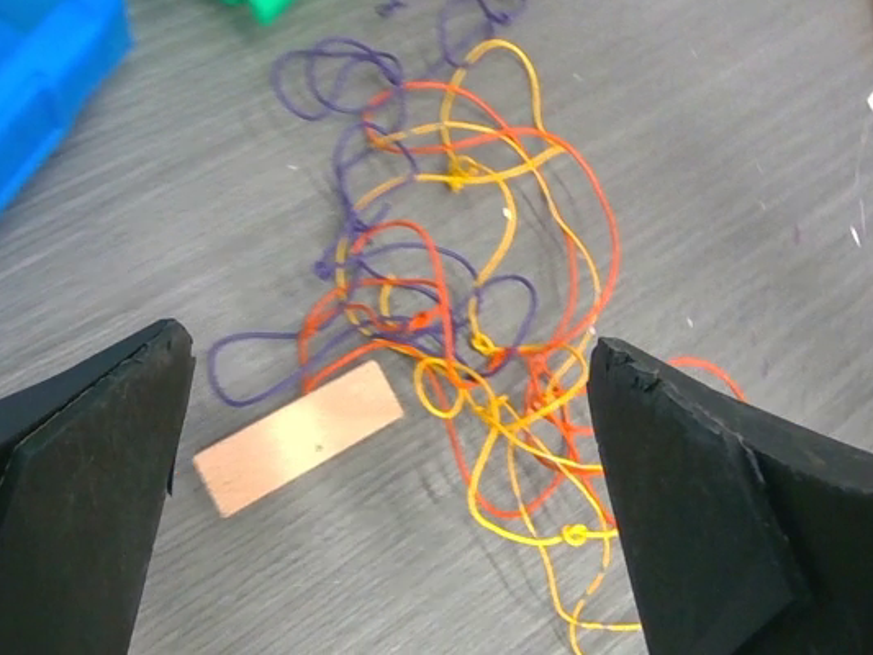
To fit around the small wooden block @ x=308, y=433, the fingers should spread 24 mm.
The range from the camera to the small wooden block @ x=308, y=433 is 259 mm.
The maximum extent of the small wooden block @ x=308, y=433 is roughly 74 mm.
